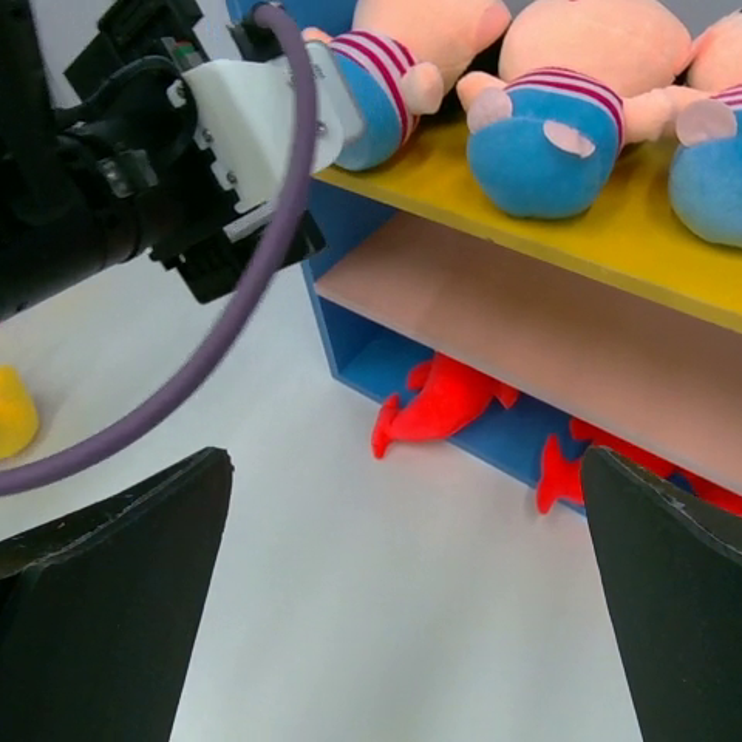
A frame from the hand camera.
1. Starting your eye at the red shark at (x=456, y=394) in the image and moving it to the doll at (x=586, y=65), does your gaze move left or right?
right
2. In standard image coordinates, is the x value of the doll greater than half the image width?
yes
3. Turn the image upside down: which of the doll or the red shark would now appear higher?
the red shark
